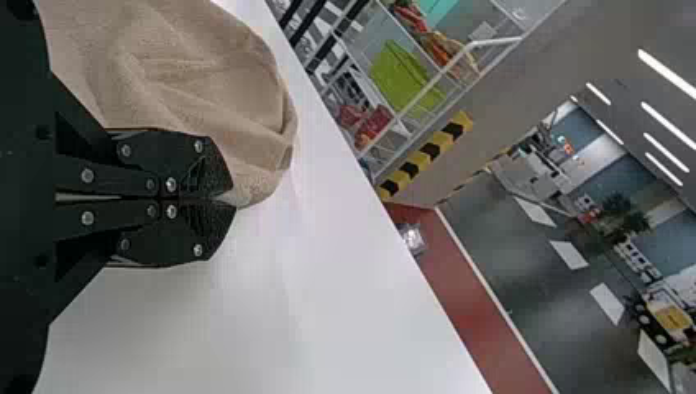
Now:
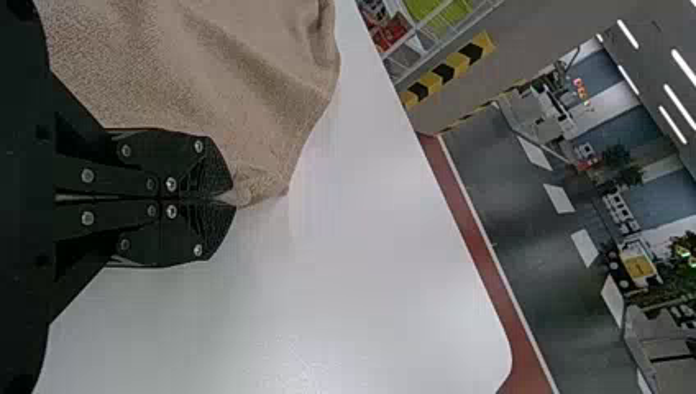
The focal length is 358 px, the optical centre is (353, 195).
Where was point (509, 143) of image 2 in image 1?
[508, 205]
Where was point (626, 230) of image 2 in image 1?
[647, 279]
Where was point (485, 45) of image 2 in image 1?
[464, 122]
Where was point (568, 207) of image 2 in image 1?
[581, 262]
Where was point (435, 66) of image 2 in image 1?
[422, 146]
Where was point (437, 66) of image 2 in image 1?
[423, 145]
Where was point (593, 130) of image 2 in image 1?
[588, 182]
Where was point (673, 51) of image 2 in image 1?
[643, 103]
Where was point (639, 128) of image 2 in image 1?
[632, 175]
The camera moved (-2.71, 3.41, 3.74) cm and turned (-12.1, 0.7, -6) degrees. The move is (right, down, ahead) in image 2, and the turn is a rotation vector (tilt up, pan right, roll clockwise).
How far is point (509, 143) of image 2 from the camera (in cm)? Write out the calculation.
Match in image 1: (508, 205)
Lens distortion: small
With the camera's turn undone = (508, 205) rotated by (12.1, -0.7, 6) degrees = (507, 145)
Disparity in x = 507 − 509 = -2 px, too small to triangulate
Estimated depth ≈ 537.7 cm
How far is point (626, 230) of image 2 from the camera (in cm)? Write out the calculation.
Match in image 1: (647, 279)
Lens distortion: small
With the camera's turn undone = (647, 279) rotated by (12.1, -0.7, 6) degrees = (624, 230)
Disparity in x = 624 − 626 = -2 px, too small to triangulate
Estimated depth ≈ 1080.7 cm
